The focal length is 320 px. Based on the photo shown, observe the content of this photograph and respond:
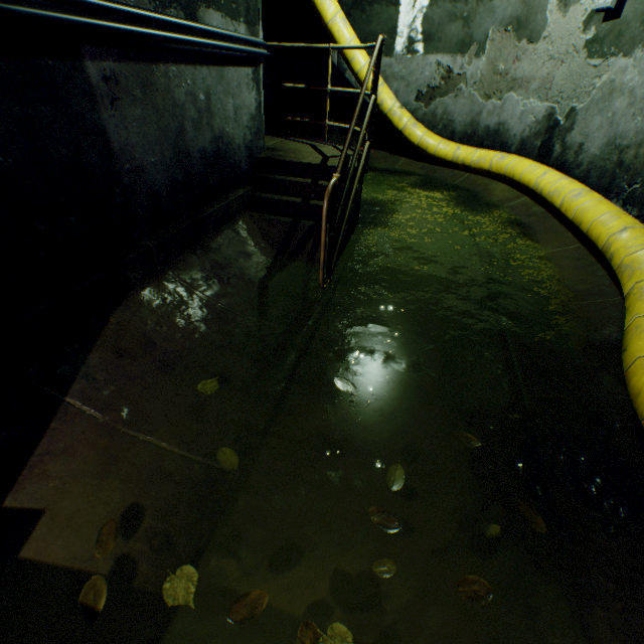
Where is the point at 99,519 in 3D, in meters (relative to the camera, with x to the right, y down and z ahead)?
(-1.05, 0.93, 1.51)

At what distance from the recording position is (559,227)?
4.50m

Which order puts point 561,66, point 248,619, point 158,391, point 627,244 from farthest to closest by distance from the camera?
point 561,66 → point 627,244 → point 158,391 → point 248,619

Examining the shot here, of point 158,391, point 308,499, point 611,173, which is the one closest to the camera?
point 308,499

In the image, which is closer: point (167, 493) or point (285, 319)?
point (167, 493)

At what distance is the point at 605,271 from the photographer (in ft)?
11.3

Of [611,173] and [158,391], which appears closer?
[158,391]

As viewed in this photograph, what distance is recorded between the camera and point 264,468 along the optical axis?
193 cm

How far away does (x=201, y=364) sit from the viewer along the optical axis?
2.31m

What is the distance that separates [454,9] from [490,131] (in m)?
2.30

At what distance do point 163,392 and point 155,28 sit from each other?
8.16 feet

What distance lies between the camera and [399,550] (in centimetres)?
162

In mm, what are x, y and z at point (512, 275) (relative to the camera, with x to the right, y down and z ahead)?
(2232, -548, 3770)

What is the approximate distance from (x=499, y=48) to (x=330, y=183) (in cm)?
607

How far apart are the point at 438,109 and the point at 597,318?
6.23m

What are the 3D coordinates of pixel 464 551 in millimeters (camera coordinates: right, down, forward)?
(723, 1167, 1635)

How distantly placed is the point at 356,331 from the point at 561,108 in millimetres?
5458

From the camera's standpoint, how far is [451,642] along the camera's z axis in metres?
1.37

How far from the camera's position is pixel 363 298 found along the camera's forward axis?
347 centimetres

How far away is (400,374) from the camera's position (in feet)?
8.51

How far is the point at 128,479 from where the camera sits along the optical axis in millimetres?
1667

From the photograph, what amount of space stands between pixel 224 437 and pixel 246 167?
11.1 ft

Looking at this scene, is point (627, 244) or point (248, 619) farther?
point (627, 244)
